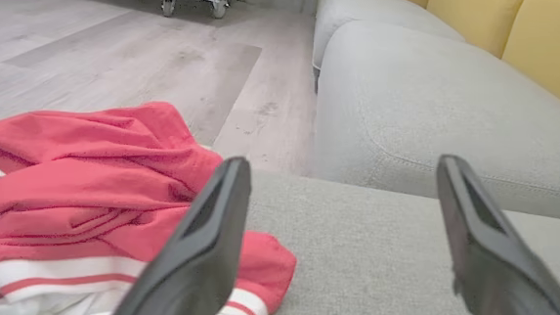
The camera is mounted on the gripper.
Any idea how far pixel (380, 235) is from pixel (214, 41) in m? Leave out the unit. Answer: 2.03
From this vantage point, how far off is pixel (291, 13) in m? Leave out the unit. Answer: 3.33
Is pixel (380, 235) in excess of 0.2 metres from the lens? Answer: Yes.
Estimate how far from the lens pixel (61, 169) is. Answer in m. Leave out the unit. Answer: 0.26
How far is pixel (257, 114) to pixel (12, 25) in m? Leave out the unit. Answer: 1.07
